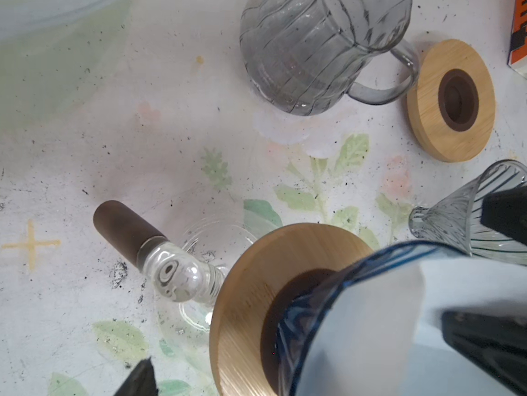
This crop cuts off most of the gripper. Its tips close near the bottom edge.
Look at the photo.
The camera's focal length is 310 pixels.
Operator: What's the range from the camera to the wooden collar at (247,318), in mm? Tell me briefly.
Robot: The camera is 133 mm from the wooden collar.
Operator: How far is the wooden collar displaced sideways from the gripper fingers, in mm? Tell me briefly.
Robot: Probably 5 mm right.
